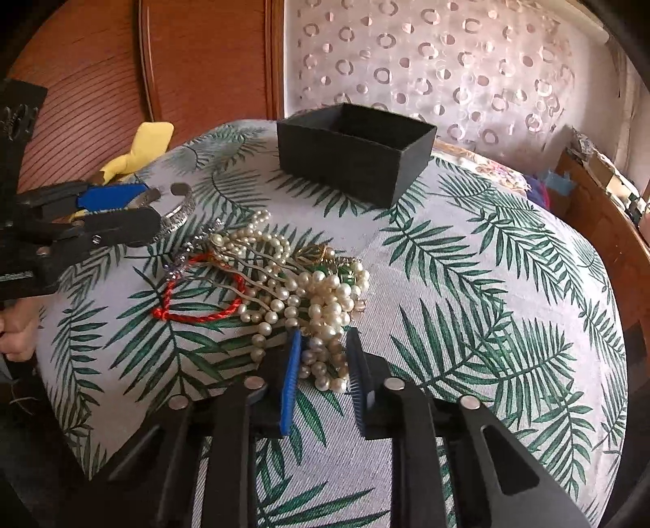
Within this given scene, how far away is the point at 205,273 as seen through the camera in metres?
0.160

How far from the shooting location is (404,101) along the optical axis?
1.572m

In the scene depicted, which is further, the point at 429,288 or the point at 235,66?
the point at 235,66

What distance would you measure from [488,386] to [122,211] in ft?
0.724

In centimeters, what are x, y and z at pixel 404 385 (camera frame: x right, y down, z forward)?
(2.7, 3.8, 7.7)

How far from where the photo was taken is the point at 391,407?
7.2cm

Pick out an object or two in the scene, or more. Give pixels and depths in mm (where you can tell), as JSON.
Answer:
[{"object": "pearls", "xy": [325, 308], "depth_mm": 128}, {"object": "wavy hairpin", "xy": [244, 284], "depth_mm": 152}, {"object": "cuff", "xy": [178, 211], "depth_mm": 127}, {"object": "box", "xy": [357, 150], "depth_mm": 182}, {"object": "cord", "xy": [199, 300]}]

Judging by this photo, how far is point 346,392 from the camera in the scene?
11.4 cm

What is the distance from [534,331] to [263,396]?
7.21 inches

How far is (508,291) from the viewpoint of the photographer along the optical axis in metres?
0.154

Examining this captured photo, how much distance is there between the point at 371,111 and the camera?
259mm

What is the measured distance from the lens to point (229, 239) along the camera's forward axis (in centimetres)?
17.7

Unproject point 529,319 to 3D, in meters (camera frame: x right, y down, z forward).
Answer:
(0.153, 0.035, 0.138)

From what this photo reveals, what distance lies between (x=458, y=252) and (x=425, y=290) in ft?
0.179

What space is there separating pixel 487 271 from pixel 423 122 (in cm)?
18.3

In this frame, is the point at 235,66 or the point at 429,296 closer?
the point at 429,296

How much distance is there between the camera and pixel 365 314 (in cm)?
14.4

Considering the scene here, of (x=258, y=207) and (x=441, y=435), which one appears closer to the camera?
(x=441, y=435)
